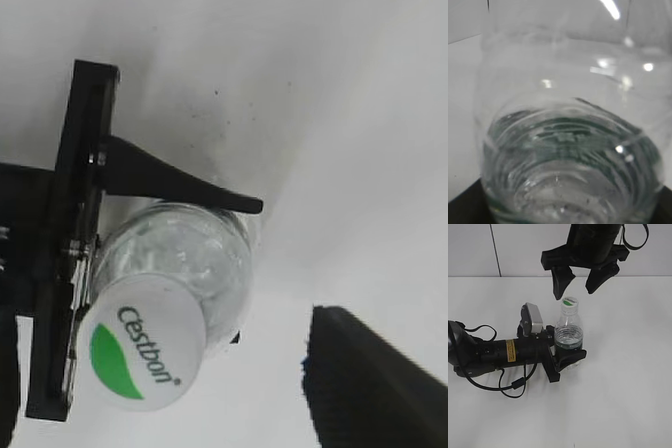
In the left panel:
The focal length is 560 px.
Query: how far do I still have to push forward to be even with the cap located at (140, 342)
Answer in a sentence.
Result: In the pointing direction, the distance still to close between the jaws and the cap located at (140, 342) is 1.4 centimetres.
